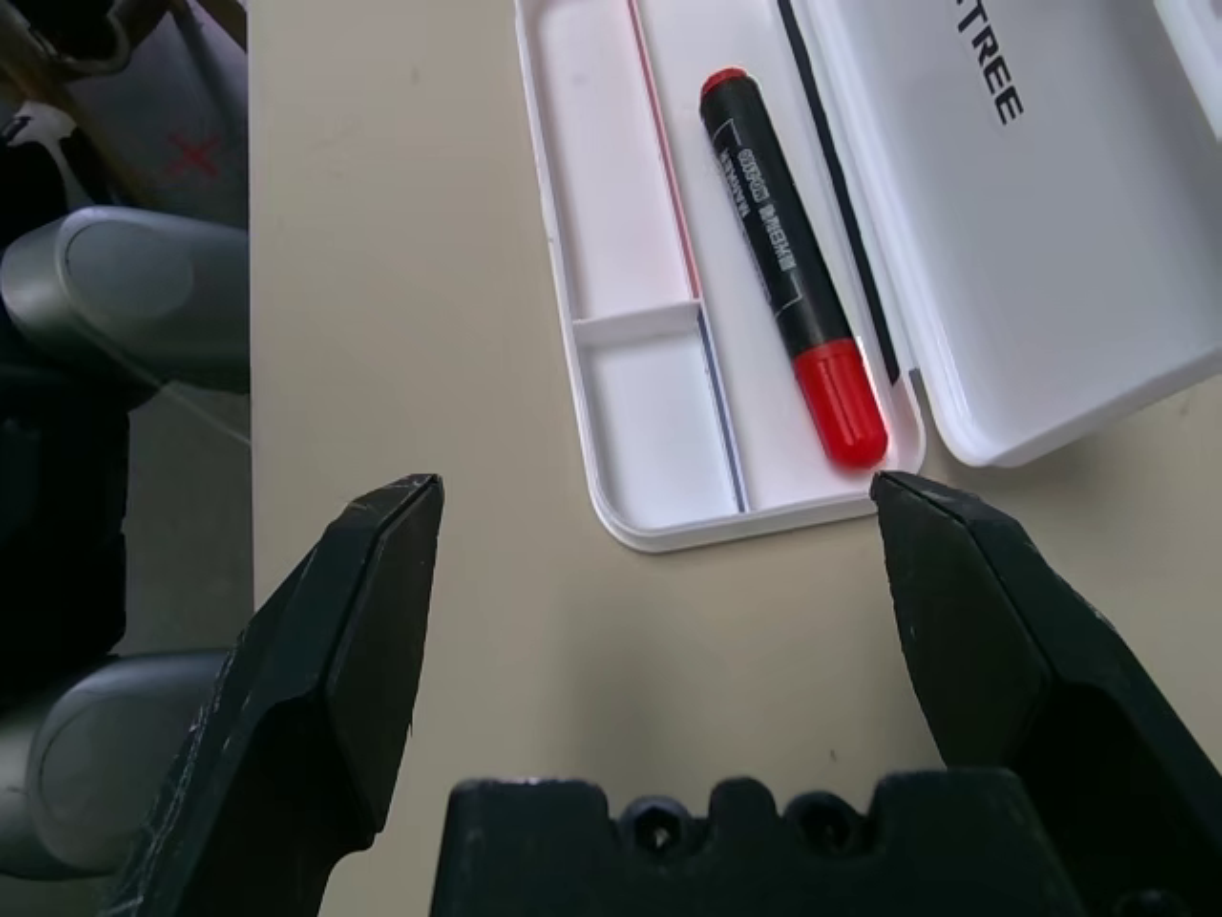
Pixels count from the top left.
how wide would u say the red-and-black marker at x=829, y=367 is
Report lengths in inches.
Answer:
It measures about 0.6 in.
